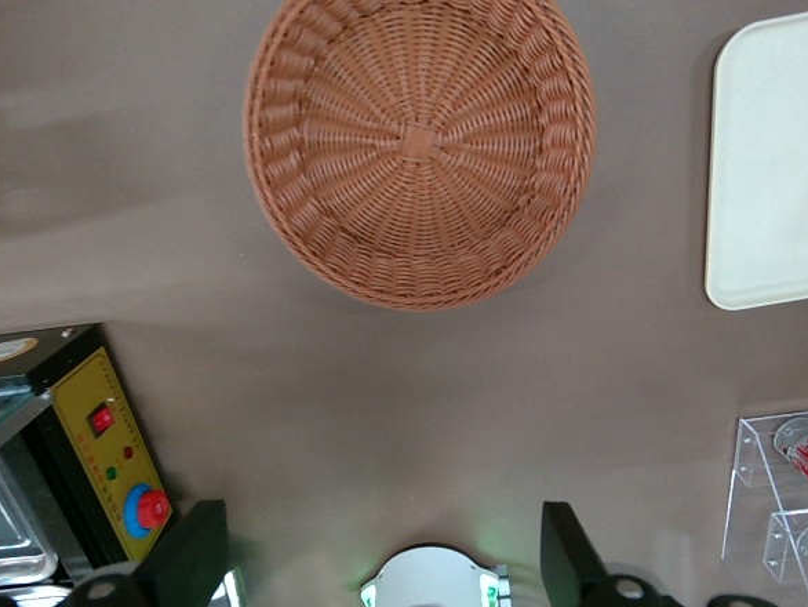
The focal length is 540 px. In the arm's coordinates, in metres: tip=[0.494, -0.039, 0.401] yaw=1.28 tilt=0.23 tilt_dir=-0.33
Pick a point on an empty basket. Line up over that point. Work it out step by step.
Empty basket: pixel (421, 138)
Going straight down, the gripper lands at: (415, 237)
Error right in the image ≈ 0.007 m
Error up in the image ≈ 0.091 m
Image right, in the arm's axes = (cos(yaw), sin(yaw)) = (cos(1.28), sin(1.28)) = (0.287, 0.958)
Image up, in the arm's axes = (-sin(yaw), cos(yaw)) = (-0.958, 0.287)
Move = error right × image right + error up × image up = 0.007 × (0.287, 0.958) + 0.091 × (-0.958, 0.287) = (-0.085, 0.033) m
Target = tip + move = (0.494, -0.039) + (-0.085, 0.033) = (0.409, -0.006) m
Length of the move = √((-0.085)² + 0.033²) = 0.091 m
Already lined up (within 0.02 m)? 0.091 ≥ 0.02, so no
